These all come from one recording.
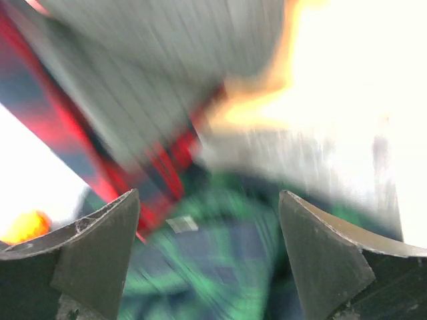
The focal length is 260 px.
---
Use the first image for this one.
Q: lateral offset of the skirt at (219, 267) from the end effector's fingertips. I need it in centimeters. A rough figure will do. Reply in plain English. The lateral shift required before the jaws line up with the skirt at (219, 267) is 1 cm to the right.
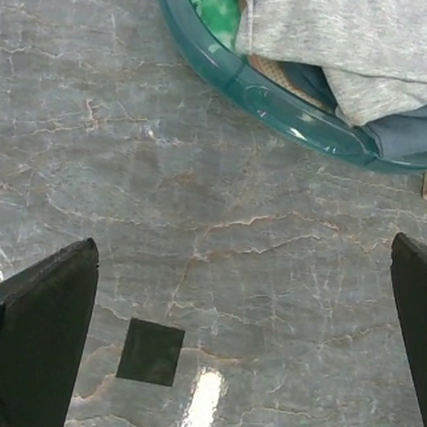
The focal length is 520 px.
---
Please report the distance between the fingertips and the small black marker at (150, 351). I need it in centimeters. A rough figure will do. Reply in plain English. The small black marker at (150, 351) is located 22 cm from the end effector's fingertips.
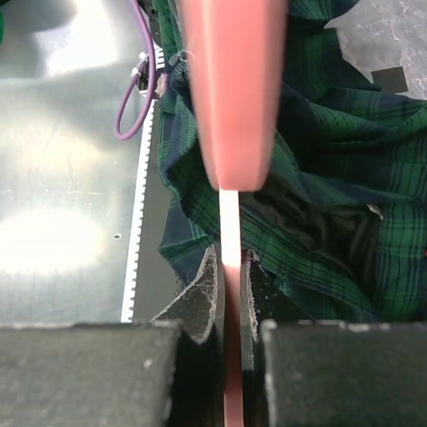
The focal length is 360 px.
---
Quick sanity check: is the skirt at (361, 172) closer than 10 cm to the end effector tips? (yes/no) No
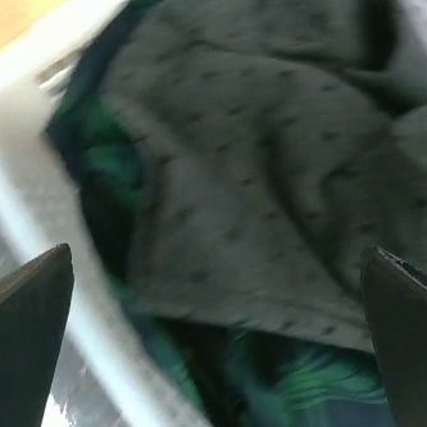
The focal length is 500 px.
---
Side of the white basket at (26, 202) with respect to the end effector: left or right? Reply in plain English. Relative to my fingers, the white basket at (26, 202) is on my left.
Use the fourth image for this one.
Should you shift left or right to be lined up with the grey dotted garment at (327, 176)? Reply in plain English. In the photo, the grey dotted garment at (327, 176) is found to the right of the gripper.
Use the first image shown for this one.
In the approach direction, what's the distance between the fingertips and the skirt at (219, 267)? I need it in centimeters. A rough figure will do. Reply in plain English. Ignoring sideways offset, the skirt at (219, 267) is ahead of the fingertips along the gripper's axis by 2 cm.
